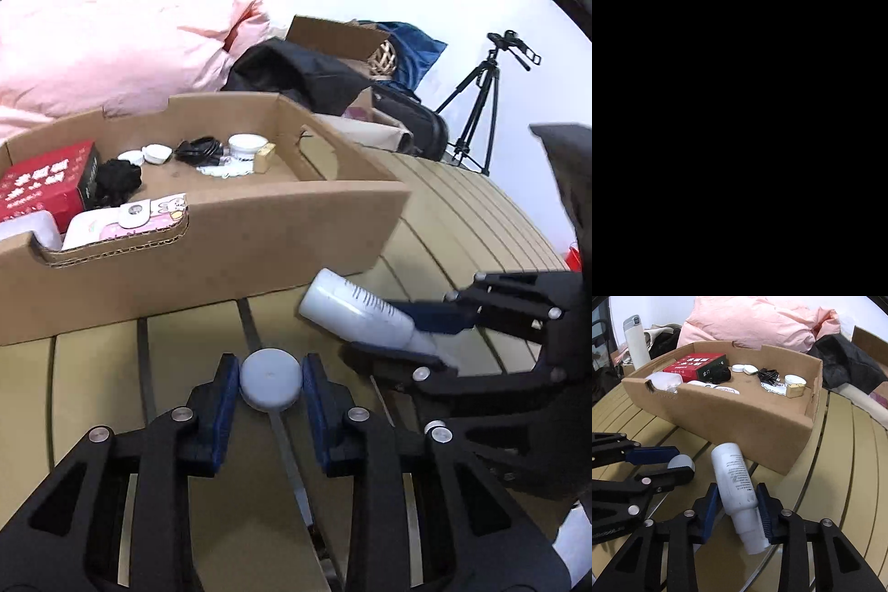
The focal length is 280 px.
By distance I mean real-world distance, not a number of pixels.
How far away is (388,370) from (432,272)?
134 millimetres

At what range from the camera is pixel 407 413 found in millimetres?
137

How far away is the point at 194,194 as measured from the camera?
3.92 inches

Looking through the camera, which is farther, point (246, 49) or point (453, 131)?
point (453, 131)

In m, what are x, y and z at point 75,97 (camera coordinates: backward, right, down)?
(-0.163, -0.219, -0.206)

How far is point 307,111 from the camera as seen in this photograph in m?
0.213

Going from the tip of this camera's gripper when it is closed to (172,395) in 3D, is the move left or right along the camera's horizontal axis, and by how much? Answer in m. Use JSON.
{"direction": "left", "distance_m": 0.045}

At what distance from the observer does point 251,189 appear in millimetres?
108

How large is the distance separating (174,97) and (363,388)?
0.294 metres

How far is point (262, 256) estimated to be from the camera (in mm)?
136

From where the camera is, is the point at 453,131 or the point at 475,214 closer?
the point at 475,214

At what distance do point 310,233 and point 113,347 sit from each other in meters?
0.119

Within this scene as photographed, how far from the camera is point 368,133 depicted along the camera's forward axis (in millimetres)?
412

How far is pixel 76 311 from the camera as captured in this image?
0.110 m

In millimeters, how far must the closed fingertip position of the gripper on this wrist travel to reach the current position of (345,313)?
44

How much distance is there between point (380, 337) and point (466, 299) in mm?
53

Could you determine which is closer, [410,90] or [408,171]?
[408,171]

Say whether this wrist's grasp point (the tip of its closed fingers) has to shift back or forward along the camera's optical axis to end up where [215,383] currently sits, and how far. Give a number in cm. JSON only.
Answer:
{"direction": "back", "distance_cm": 3.8}

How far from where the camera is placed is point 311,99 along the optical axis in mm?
333

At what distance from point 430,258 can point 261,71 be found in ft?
1.112

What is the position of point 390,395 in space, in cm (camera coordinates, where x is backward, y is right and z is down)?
(-14.2, 5.3, 5.4)

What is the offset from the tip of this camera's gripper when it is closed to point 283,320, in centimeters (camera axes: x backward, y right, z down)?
(-2.7, 0.6, -1.8)

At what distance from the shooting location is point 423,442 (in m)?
0.068

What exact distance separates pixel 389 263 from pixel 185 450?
0.194 metres

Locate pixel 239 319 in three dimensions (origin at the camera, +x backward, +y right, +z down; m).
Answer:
(-0.152, -0.031, 0.013)

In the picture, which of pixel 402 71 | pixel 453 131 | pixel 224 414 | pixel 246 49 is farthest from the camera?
pixel 453 131

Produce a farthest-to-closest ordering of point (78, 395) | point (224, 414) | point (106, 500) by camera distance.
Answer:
1. point (78, 395)
2. point (224, 414)
3. point (106, 500)
